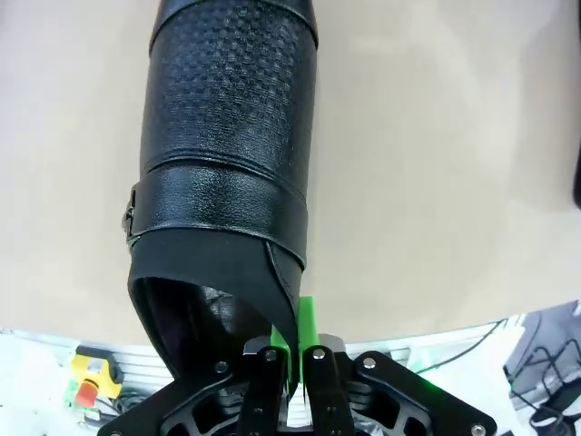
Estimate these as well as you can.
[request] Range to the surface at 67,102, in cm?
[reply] Roughly 16.9 cm
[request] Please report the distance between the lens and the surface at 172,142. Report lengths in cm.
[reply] Roughly 10.5 cm
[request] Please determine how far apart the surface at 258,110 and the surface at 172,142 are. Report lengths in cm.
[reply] Roughly 3.1 cm
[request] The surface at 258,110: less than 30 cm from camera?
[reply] Yes
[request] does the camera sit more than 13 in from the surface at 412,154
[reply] No
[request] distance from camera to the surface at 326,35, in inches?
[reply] Roughly 6.3 in
